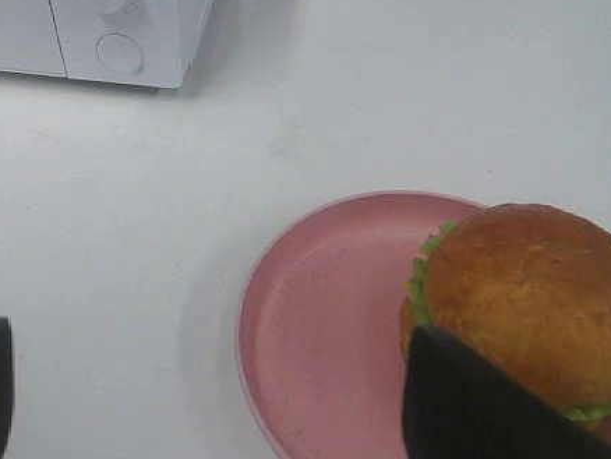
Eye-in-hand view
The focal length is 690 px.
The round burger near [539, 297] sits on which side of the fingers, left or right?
Looks like right.
